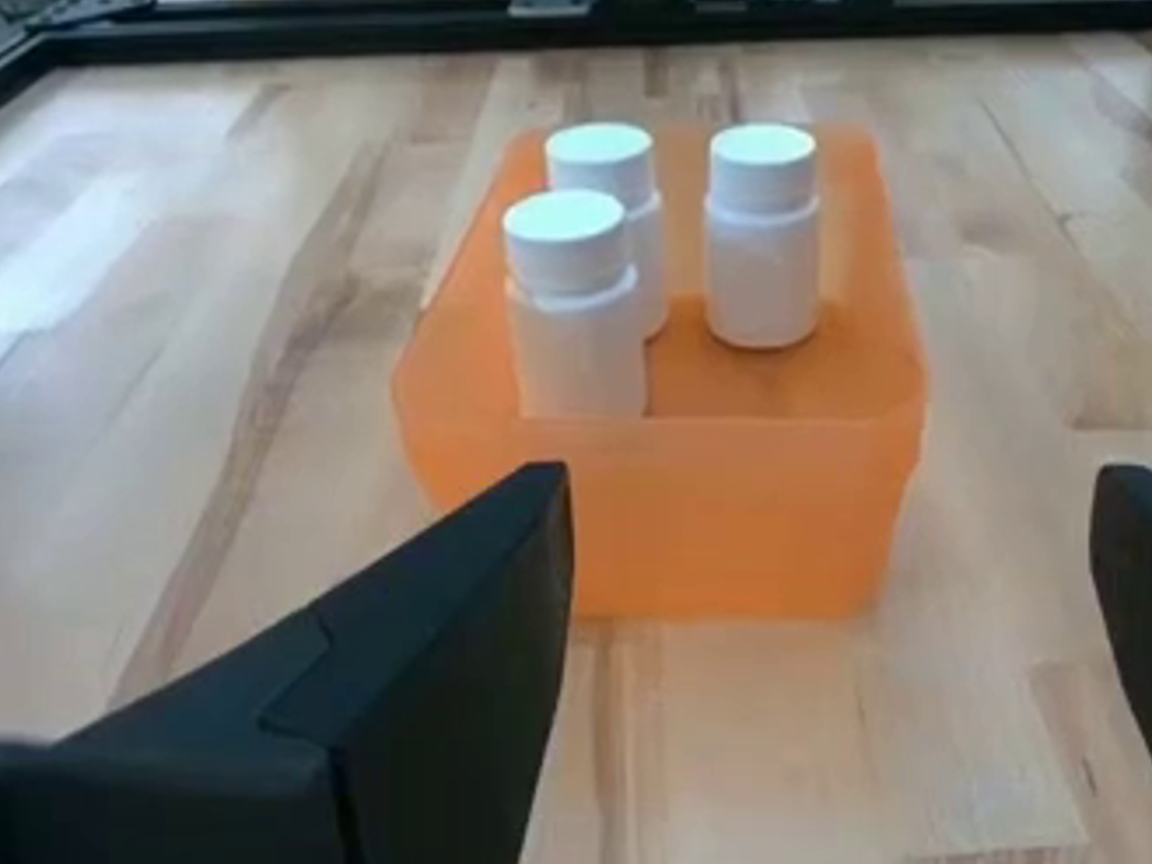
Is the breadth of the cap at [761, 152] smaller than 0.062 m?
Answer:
yes
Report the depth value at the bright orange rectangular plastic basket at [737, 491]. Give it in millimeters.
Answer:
Roughly 268 mm from the viewpoint.
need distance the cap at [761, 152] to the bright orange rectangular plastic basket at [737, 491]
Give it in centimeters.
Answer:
roughly 14.0 cm
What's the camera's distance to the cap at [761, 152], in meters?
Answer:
Around 0.371 m.
